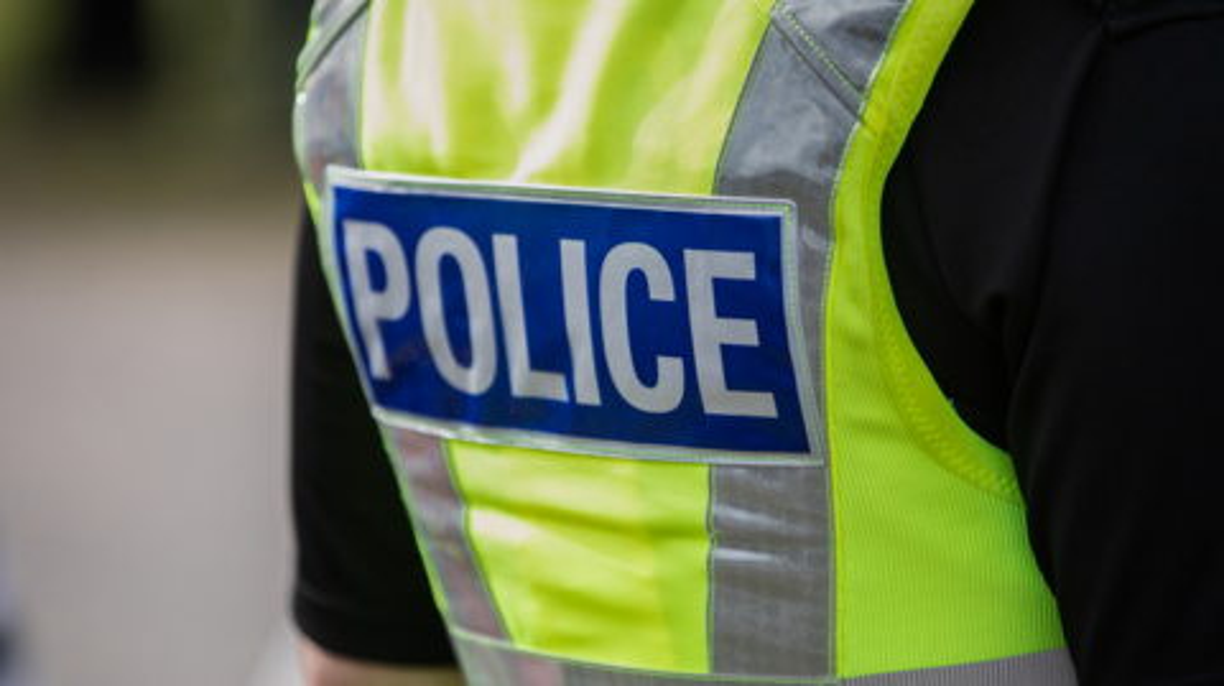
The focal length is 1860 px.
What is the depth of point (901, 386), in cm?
85.7
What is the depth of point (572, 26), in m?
0.91
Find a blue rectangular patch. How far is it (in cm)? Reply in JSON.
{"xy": [572, 317], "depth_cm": 92.0}
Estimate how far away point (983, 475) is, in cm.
87.4
